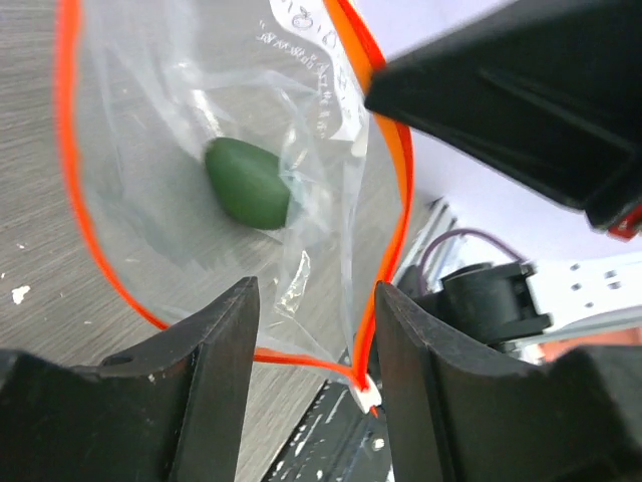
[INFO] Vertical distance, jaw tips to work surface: 16 cm
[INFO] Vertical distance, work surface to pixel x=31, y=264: 0 cm
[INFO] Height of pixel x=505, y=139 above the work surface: 23 cm
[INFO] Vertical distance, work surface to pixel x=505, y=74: 24 cm
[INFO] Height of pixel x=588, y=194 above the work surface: 25 cm
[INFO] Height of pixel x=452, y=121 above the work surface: 22 cm
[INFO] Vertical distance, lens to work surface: 26 cm
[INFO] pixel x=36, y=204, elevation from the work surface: 0 cm
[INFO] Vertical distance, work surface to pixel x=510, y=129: 23 cm
